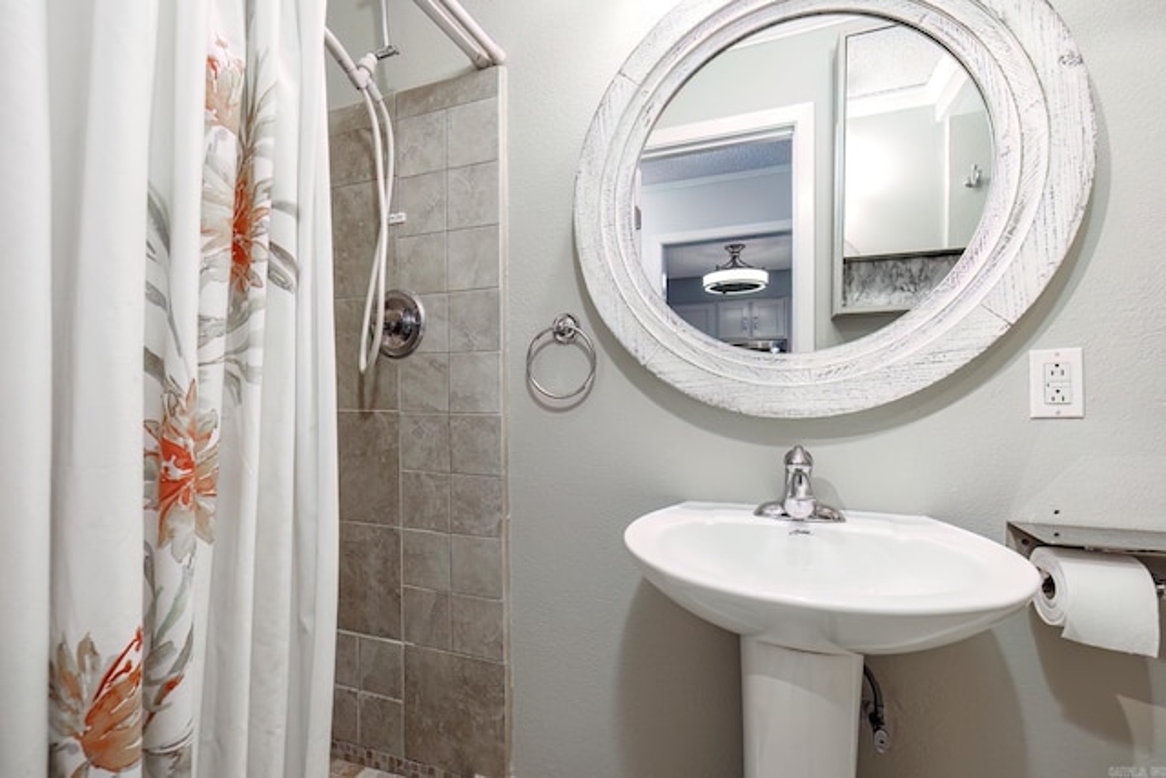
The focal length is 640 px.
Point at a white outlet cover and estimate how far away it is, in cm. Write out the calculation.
Location: (1059, 383)
Edges: (1053, 348), (1059, 418)
Apparent size = √((1059 − 1053)² + (418 − 348)²) = 70 px
Real size ≈ 11.1 cm
Depth = focal length × real size ÷ apparent size = 640 × 11.1 ÷ 70 = 101.5 cm
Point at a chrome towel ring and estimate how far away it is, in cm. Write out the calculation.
Location: (563, 337)
Edges: (558, 399), (565, 314)
Apparent size = √((565 − 558)² + (399 − 314)²) = 85 px
Real size ≈ 17.7 cm
Depth = focal length × real size ÷ apparent size = 640 × 17.7 ÷ 85 = 133.3 cm
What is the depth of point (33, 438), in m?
0.594
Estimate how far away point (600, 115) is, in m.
1.263
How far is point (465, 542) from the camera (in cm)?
137.3
